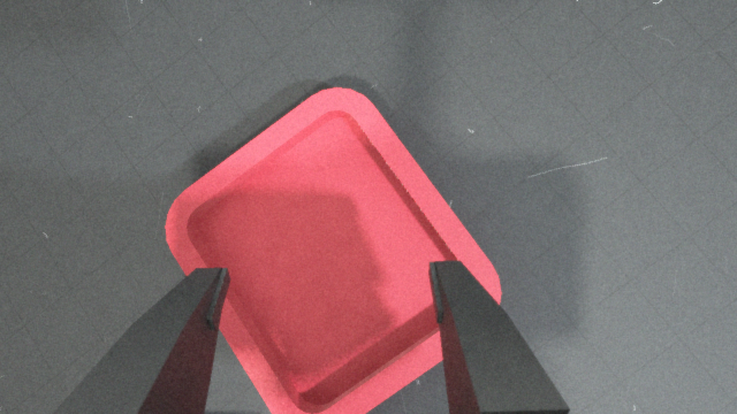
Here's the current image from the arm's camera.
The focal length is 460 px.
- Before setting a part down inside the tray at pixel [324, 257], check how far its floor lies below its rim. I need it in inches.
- roughly 0.3 in
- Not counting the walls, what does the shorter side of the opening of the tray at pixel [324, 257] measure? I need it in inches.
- roughly 2.6 in
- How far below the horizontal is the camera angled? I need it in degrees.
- roughly 81 deg
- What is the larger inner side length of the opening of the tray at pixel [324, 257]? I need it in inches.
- roughly 3.0 in
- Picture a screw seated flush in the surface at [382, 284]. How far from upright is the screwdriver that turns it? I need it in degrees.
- roughly 0 deg
